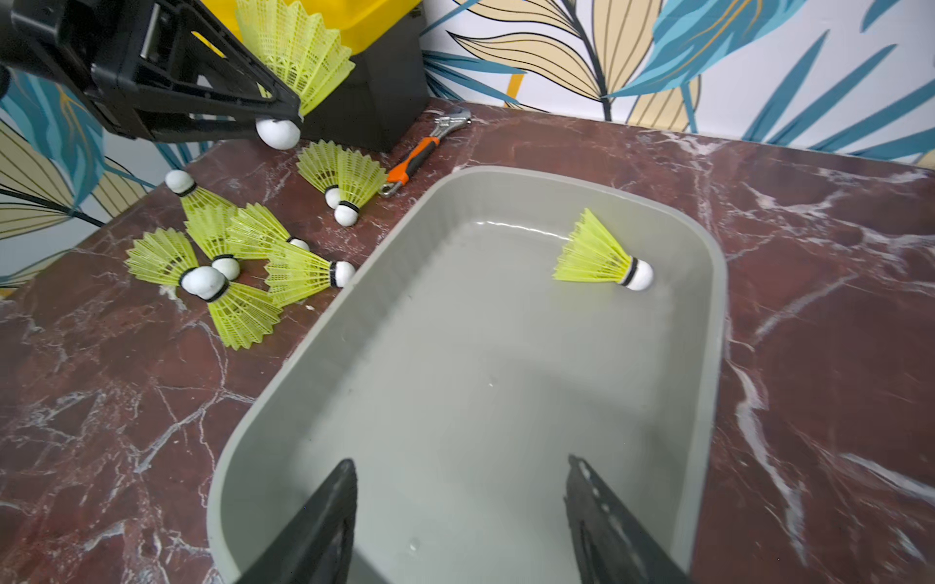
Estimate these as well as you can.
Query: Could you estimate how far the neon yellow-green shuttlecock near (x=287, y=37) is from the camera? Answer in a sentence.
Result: It's roughly 8 inches from the lens.
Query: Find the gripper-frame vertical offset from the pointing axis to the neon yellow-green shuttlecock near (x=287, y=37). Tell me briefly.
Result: A correction of 5 inches up.
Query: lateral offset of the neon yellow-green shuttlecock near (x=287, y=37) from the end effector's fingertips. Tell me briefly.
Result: 4 inches to the left, approximately.
